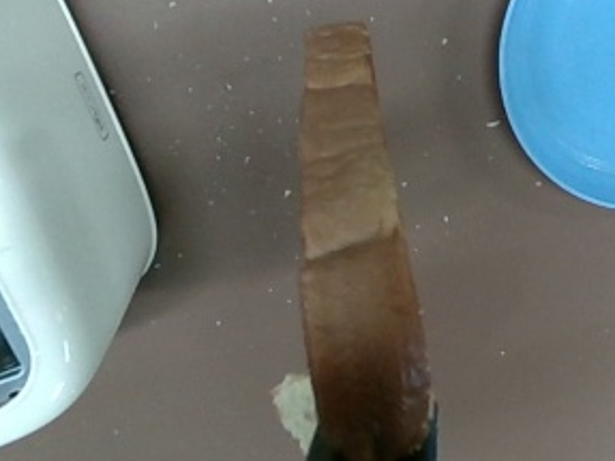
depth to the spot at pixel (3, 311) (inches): 14
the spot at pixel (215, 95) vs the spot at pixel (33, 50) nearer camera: spot at pixel (33, 50)
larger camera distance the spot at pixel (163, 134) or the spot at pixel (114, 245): spot at pixel (163, 134)
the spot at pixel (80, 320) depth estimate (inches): 15
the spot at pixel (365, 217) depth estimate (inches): 6
